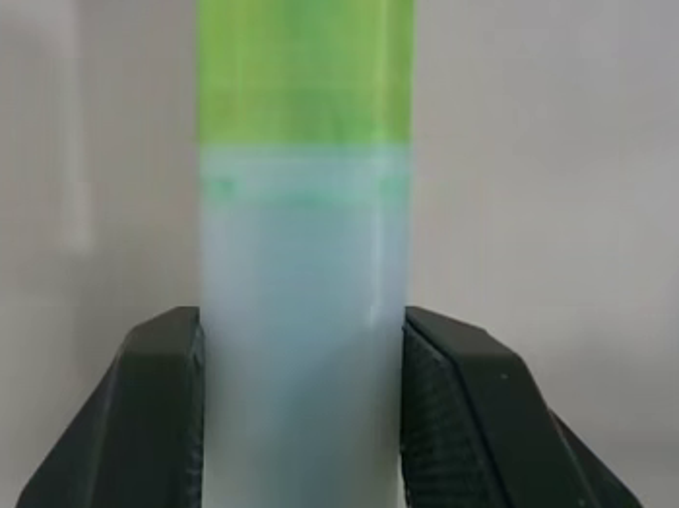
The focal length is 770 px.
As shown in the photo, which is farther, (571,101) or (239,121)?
(571,101)

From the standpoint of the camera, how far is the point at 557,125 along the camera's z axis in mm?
133

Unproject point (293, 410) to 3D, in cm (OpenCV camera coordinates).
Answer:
(-0.5, 1.8, 8.8)

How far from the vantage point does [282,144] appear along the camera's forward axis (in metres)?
0.086

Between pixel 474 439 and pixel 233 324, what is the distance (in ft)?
0.103

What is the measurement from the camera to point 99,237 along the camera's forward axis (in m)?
0.133

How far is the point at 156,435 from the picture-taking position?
0.221ft

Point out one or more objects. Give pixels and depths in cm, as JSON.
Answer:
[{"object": "green marker", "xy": [305, 256], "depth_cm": 8.7}]

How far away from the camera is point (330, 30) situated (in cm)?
8.6

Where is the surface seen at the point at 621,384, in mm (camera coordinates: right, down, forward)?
(45, 21, 129)

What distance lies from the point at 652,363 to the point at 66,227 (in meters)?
0.103

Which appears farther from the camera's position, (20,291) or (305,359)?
(20,291)

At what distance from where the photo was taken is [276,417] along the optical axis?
8.7 centimetres

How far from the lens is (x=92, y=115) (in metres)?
0.134

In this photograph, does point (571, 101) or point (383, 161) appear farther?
point (571, 101)

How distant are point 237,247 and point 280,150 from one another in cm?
1.2

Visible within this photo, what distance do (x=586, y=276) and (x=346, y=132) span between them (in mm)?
62

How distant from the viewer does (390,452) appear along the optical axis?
0.092 metres
